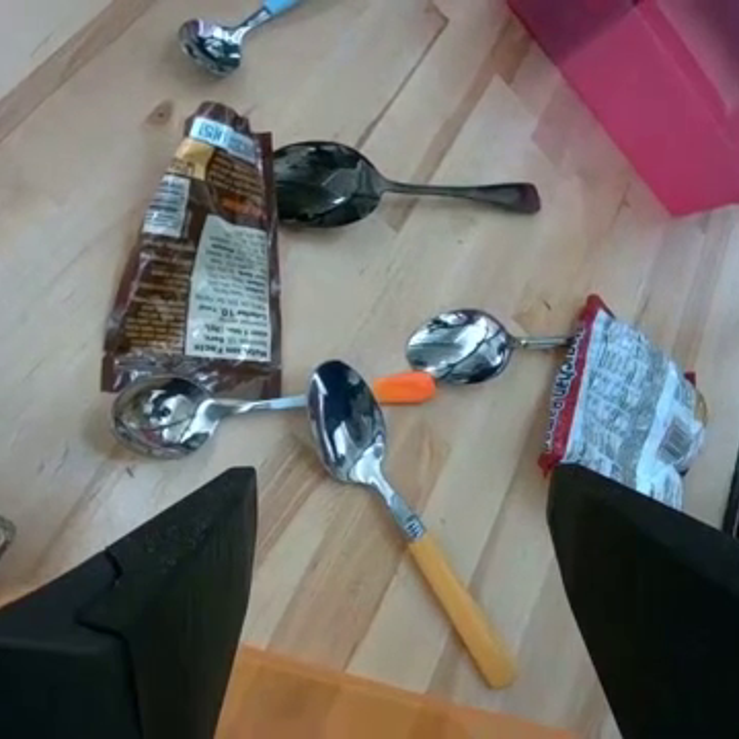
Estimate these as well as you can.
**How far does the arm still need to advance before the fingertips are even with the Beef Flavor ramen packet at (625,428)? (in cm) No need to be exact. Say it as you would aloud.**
twenty-six centimetres

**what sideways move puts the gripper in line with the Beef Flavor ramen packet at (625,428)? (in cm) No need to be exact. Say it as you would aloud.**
right fifteen centimetres

